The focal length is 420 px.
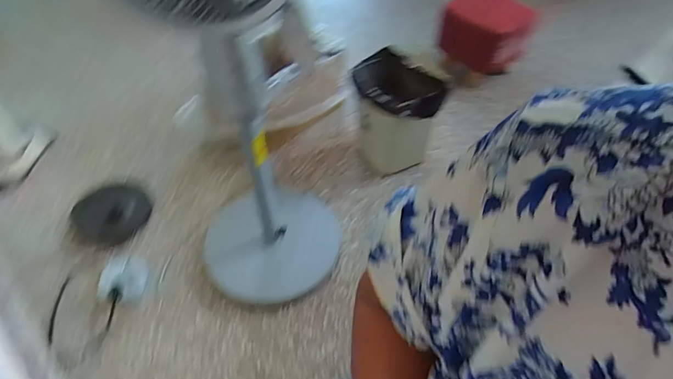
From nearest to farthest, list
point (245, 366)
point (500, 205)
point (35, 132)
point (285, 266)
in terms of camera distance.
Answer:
point (500, 205) < point (245, 366) < point (285, 266) < point (35, 132)

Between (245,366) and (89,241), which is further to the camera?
(89,241)

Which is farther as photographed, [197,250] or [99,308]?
[197,250]

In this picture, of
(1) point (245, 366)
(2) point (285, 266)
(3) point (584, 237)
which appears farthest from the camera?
(2) point (285, 266)

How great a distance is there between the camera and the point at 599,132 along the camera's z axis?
0.191 meters

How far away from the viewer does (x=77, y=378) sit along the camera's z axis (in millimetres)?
896

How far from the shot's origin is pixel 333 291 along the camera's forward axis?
1.011m

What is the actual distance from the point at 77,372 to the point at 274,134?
2.479 feet

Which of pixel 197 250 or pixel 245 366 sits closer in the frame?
pixel 245 366

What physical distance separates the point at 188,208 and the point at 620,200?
45.35 inches

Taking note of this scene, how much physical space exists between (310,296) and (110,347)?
456 millimetres

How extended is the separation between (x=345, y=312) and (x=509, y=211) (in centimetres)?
80.8

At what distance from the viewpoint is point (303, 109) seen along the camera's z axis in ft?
4.172

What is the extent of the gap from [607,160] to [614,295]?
0.203ft

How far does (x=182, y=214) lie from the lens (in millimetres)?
1186

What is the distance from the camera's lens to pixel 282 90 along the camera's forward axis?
47.44 inches

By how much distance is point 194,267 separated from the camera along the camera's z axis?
101.4 centimetres

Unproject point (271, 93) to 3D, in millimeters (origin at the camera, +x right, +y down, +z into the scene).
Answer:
(-183, -271, 1182)

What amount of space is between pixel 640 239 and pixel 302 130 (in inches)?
45.94

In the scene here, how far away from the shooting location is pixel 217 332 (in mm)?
953

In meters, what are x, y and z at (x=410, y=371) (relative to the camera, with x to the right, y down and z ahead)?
(0.061, 0.150, 0.346)

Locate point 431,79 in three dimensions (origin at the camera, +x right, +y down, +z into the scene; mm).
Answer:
(251, -289, 1107)

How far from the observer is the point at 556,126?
7.91 inches
